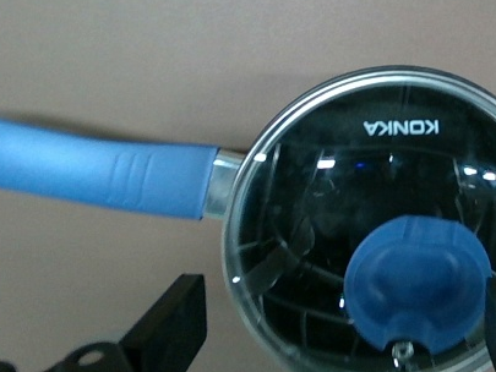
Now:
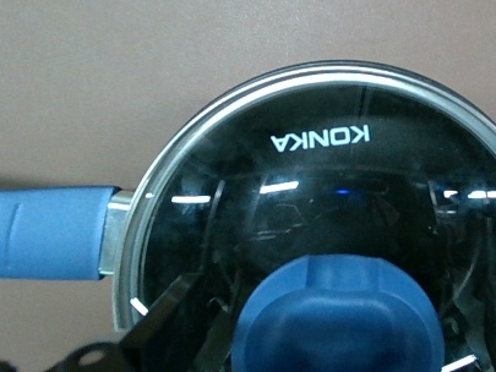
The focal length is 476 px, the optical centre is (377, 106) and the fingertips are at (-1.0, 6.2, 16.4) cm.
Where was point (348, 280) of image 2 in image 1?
[432, 236]
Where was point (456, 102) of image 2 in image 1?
out of view
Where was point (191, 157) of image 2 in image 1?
[294, 129]
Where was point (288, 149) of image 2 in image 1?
[376, 134]
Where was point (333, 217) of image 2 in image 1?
[405, 186]
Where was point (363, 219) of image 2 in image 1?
[427, 189]
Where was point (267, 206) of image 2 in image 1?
[355, 174]
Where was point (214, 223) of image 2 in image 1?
[310, 183]
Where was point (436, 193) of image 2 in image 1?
[482, 176]
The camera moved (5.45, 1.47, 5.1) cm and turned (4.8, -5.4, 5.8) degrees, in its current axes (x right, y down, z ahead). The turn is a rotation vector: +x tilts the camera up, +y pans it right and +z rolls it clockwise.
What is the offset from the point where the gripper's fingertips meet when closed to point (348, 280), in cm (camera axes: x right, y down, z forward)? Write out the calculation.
In image 1: (432, 236)
Lens distortion: small
Without the rotation = (432, 236) rotated by (-4.8, 5.4, -5.8) degrees = (496, 274)
Disparity in x = 496 − 348 = 148 px
Pixels from centre = 496 − 377 = 119 px
Depth = (focal length × move right − pixels from centre × move ahead) ÷ disparity = (476 × 5.45 − 119 × 5.1) ÷ 148 = (2594.2 − 606.9) ÷ 148 = 1987.3 ÷ 148 = 13.4 cm
Right of the camera = (x − centre x) × depth ÷ focal length = (348 − 377) × 13.4 ÷ 476 = -0.8 cm
Down from the camera = (y − centre y) × depth ÷ focal length = (280 − 106) × 13.4 ÷ 476 = 4.9 cm
From the fingertips = (right, down, depth) − fingertips = (-0.8, 4.9, 13.4) − (-1.0, 6.2, 16.4) = (0.2, -1.3, -3.0) cm
Would closing now pinch that exact spot? maybe
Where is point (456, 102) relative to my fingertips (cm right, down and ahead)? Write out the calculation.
In image 1: out of view, so can't triangulate
Estimated depth ≈ 17.5 cm
Right of the camera = (x − centre x) × depth ÷ focal length = (456 − 377) × 17.5 ÷ 476 = 2.9 cm
Down from the camera = (y − centre y) × depth ÷ focal length = (102 − 106) × 17.5 ÷ 476 = -0.1 cm
From the fingertips = (right, down, depth) − fingertips = (2.9, -0.1, 17.5) − (-1.0, 6.2, 16.4) = (3.9, -6.3, 1.1) cm
Would closing now pinch that exact spot? no
